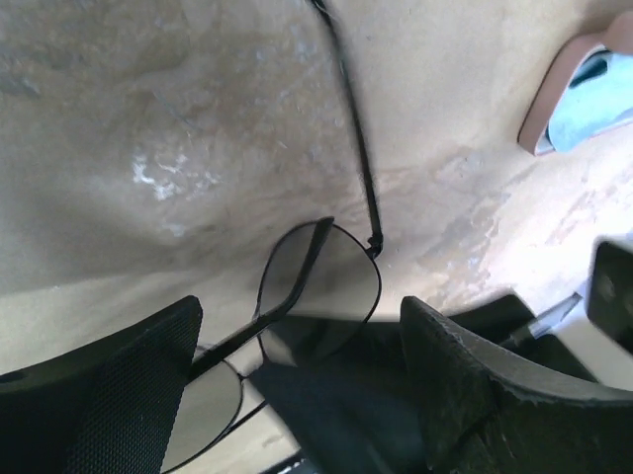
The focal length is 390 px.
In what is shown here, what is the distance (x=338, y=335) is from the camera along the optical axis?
7.00 inches

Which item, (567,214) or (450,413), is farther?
(567,214)

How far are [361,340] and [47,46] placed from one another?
15.1cm

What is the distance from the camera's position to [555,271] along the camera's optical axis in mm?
550

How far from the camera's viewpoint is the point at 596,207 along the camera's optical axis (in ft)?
1.502

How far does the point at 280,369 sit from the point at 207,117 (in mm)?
92

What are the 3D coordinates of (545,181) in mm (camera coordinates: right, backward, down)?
(184, -313, -49)

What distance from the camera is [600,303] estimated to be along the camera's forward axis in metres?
0.172

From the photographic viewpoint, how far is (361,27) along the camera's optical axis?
5.17 inches

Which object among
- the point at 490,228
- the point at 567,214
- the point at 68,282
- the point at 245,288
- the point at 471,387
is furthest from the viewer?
the point at 567,214

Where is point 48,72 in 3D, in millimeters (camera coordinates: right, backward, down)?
(-66, -93, -41)

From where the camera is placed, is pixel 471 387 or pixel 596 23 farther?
pixel 596 23

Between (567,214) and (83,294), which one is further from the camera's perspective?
(567,214)

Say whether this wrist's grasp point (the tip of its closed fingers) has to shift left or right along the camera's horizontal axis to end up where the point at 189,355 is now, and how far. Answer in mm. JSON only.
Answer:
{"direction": "left", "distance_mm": 38}

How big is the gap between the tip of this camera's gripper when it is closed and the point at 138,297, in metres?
0.065

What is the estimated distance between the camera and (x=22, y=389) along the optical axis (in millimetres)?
62

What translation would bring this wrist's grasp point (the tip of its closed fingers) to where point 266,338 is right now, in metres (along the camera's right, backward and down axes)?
(-0.018, -0.034, 0.022)

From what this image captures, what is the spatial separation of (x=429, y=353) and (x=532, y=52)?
0.171 meters

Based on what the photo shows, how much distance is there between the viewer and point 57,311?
0.137 m

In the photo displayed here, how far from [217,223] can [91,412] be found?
3.42 inches

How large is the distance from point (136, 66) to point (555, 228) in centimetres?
43.7

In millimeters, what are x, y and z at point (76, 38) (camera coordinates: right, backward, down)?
(-59, -91, -49)

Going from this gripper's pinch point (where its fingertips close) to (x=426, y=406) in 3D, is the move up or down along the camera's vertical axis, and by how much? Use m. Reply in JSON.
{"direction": "down", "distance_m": 0.025}

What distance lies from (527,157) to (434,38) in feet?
0.502

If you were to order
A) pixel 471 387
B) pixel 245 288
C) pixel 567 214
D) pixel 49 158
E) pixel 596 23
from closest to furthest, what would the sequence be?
pixel 471 387 < pixel 49 158 < pixel 245 288 < pixel 596 23 < pixel 567 214

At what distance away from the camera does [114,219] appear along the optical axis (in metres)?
0.127

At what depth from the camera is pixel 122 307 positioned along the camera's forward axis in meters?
0.153
